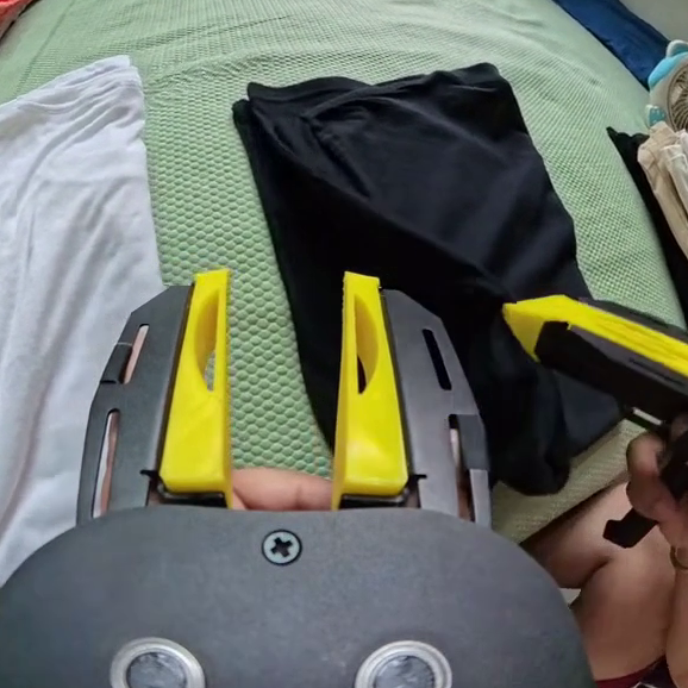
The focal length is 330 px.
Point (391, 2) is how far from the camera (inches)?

15.4 in

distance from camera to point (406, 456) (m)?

0.074 m

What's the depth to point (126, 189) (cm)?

16.3 cm

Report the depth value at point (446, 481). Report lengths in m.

0.070 m

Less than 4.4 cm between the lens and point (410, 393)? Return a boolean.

false

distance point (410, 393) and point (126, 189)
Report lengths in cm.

20.1 cm

